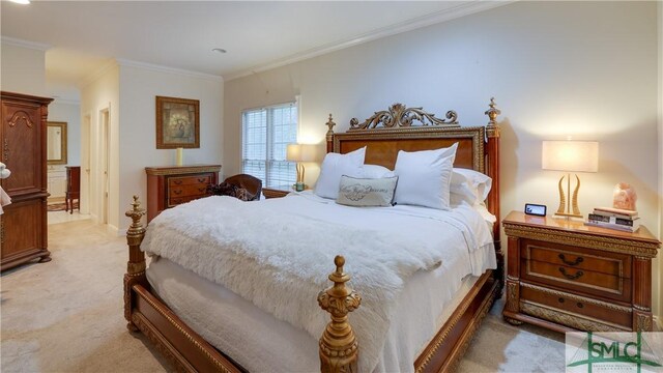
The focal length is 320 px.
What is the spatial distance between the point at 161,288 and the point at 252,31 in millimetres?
2900

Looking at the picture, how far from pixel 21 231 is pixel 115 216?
4.61 feet

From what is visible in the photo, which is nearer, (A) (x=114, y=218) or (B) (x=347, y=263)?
(B) (x=347, y=263)

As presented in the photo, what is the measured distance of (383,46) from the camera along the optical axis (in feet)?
11.9

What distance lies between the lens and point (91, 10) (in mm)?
3158

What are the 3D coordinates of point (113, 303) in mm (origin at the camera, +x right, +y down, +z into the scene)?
(-1812, 969, 2701)

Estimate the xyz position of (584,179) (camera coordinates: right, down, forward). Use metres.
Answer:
(1.97, -0.05, 2.52)

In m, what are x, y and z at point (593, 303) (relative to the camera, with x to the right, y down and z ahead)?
(1.69, 0.75, 2.10)

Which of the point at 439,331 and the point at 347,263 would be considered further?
the point at 439,331

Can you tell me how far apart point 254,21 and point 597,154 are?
3232mm

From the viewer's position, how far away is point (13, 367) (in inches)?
74.1

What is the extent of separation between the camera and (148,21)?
11.1 feet

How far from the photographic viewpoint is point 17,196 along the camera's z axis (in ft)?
11.1

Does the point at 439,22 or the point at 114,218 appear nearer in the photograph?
the point at 439,22

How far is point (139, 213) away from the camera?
218 cm

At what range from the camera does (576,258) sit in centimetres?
217

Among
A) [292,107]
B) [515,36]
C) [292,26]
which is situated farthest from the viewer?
[292,107]

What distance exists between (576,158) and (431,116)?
4.12 ft

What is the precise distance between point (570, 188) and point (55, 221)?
7643 millimetres

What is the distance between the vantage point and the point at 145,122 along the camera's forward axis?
4953 mm

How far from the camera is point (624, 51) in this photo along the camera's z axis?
2.35 m

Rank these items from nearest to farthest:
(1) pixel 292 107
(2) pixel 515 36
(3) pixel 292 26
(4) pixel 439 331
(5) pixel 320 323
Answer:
(5) pixel 320 323, (4) pixel 439 331, (2) pixel 515 36, (3) pixel 292 26, (1) pixel 292 107

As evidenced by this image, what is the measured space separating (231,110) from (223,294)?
472 centimetres
